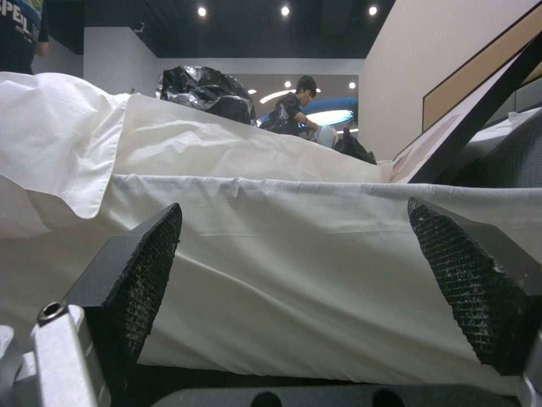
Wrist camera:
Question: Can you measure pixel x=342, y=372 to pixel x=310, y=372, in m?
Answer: Roughly 0.037 m.

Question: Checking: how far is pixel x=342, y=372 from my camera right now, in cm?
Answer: Somewhere near 31.8 cm.

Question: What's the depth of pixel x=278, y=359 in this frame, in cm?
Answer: Its depth is about 32.5 cm.

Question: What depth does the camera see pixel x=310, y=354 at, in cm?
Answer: Looks like 32.2 cm.

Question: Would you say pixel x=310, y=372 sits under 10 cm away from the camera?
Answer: no

